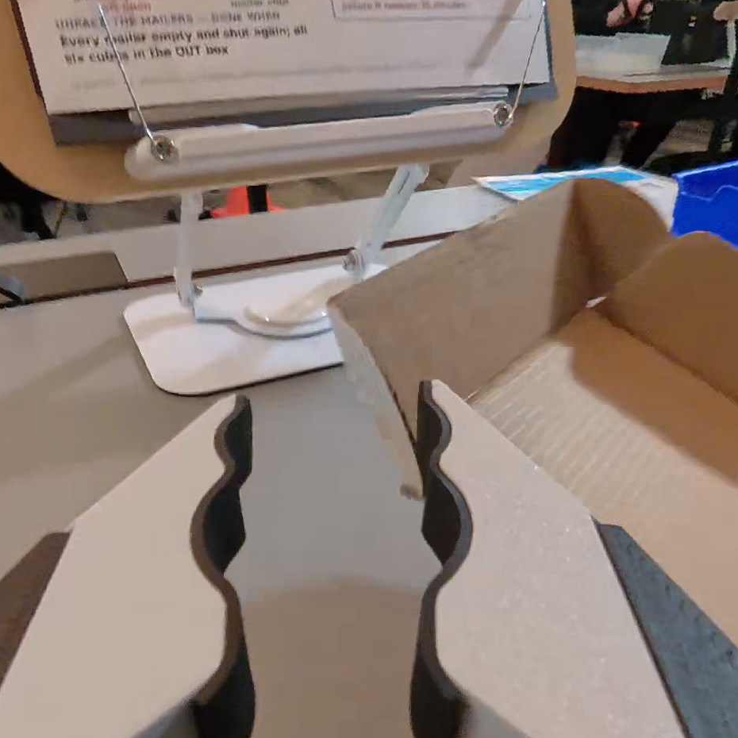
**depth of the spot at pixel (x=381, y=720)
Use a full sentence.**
The spot at pixel (x=381, y=720) sits 198 millimeters from the camera.

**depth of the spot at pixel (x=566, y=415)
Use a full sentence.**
The spot at pixel (x=566, y=415) sits 225 millimeters from the camera.

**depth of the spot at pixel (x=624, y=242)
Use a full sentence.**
The spot at pixel (x=624, y=242) sits 259 millimeters from the camera.

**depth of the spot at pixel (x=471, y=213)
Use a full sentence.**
The spot at pixel (x=471, y=213) sits 747 millimeters from the camera.

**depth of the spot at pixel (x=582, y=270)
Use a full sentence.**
The spot at pixel (x=582, y=270) sits 263 millimeters from the camera.

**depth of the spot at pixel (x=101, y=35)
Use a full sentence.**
The spot at pixel (x=101, y=35) sits 306 millimeters from the camera.

